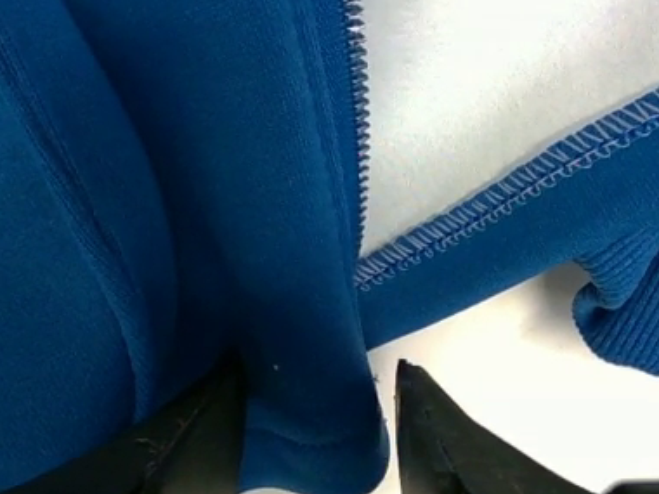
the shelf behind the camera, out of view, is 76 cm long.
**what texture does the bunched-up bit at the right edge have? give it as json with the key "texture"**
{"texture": "ribbed"}

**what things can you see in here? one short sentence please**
there's a blue fabric garment, a white surface and two dark gripper fingers.

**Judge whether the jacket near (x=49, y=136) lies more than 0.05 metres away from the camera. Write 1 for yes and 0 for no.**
1

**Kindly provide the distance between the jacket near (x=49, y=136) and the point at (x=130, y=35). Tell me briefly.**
The 3D distance between the jacket near (x=49, y=136) and the point at (x=130, y=35) comes to 0.020 metres.

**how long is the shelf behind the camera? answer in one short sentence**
the shelf is 76 cm long.

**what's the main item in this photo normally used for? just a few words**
wearing as clothing

